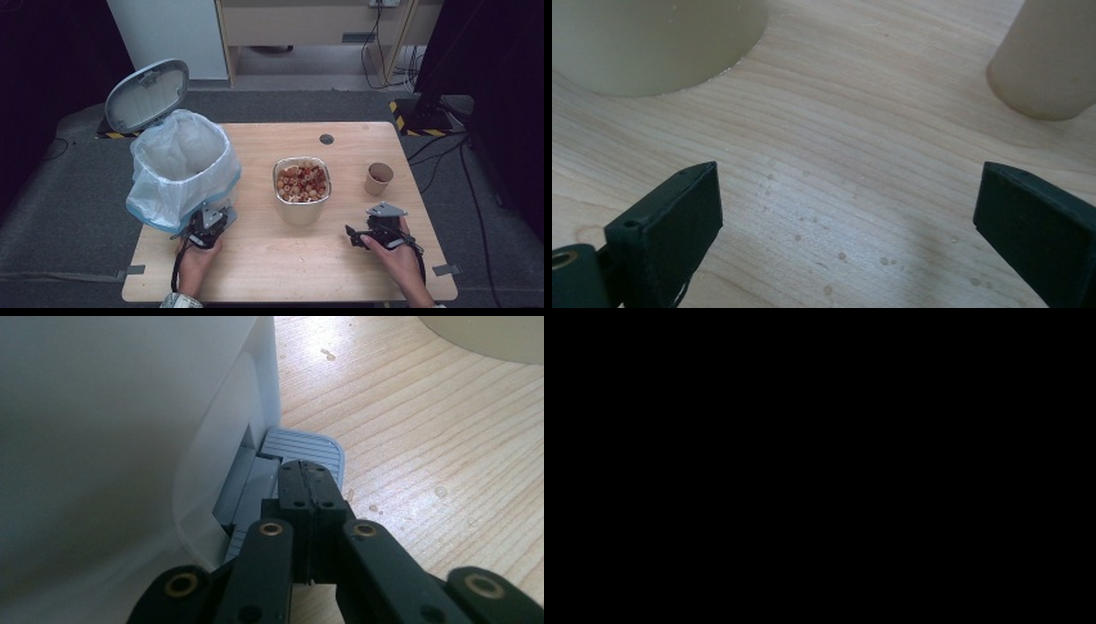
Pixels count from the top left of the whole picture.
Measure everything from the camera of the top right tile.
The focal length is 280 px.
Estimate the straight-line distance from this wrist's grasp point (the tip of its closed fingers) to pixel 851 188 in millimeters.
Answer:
19

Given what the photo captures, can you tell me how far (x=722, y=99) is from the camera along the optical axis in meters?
0.152

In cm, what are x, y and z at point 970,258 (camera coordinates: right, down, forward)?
(6.0, 4.3, 11.4)

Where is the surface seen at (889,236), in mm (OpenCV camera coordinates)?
(28, 35, 118)

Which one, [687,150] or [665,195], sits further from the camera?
[687,150]

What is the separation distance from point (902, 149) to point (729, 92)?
3.87 inches

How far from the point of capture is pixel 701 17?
131 millimetres

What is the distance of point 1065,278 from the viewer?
0.062 metres

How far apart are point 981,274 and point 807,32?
0.534 ft

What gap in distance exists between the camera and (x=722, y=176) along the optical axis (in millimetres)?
130

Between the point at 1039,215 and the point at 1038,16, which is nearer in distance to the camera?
the point at 1039,215

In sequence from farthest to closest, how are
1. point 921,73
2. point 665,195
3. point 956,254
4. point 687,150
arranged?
point 921,73 → point 687,150 → point 956,254 → point 665,195

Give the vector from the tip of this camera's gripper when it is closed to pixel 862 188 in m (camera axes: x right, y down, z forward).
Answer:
(0.010, 0.009, 0.016)

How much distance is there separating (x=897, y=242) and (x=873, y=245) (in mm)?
11

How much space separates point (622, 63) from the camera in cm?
13.1

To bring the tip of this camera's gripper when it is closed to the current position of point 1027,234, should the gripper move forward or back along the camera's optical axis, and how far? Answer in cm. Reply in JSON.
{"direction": "back", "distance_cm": 4.2}

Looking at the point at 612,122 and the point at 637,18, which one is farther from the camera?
the point at 612,122

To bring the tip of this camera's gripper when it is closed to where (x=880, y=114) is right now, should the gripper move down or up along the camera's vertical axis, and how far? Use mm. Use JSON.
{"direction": "up", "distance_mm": 27}

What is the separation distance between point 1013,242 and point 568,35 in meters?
0.181

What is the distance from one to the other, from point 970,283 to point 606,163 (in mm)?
170

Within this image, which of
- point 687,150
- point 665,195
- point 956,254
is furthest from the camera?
point 687,150

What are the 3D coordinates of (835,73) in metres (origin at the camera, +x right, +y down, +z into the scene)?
(0.008, -0.047, 0.163)

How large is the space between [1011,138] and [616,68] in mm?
201

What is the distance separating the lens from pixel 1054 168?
0.445 feet

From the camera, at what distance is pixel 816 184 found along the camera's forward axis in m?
0.129

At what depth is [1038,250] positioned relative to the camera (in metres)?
0.068

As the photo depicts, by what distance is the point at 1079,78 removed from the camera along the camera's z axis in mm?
125
